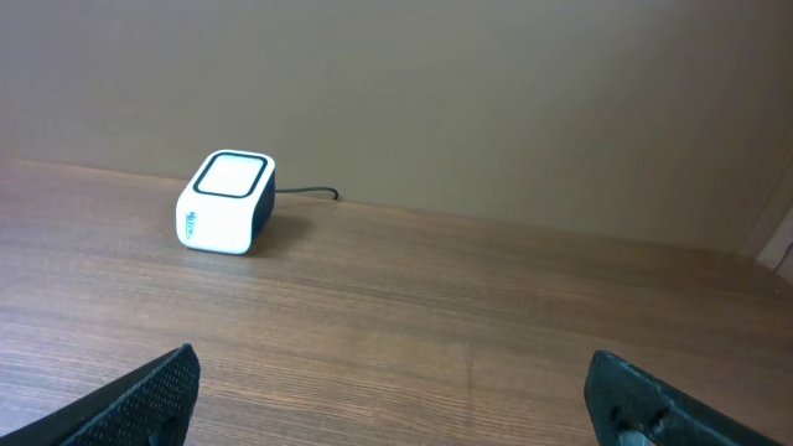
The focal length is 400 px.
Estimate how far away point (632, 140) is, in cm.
55.5
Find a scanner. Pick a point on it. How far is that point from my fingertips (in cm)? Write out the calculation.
Where the fingertips would meet: at (392, 369), depth ≈ 9.5 cm
Scanner: at (226, 201), depth ≈ 45.5 cm
Ahead = object depth - fingertip depth = 45.5 - 9.5 = 36.0 cm
Right of the fingertips ≈ -18.9 cm
Down from the fingertips ≈ -5.8 cm
Total distance = sqrt(ahead^2 + right^2 + down^2) = sqrt(36.0^2 + (-18.9)^2 + (-5.8)^2) = 41.1 cm
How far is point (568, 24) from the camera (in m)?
0.500
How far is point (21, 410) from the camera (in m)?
0.272
